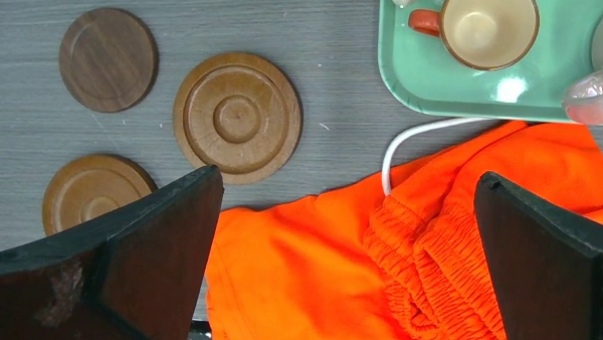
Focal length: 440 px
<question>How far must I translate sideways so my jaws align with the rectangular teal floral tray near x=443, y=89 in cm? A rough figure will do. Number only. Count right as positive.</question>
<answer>7</answer>
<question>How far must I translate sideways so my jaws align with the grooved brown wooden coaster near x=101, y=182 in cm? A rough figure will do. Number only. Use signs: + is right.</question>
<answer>-22</answer>
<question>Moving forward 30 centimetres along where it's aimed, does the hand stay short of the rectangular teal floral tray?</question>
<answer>no</answer>
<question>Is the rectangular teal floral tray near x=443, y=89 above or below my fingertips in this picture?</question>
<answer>above</answer>
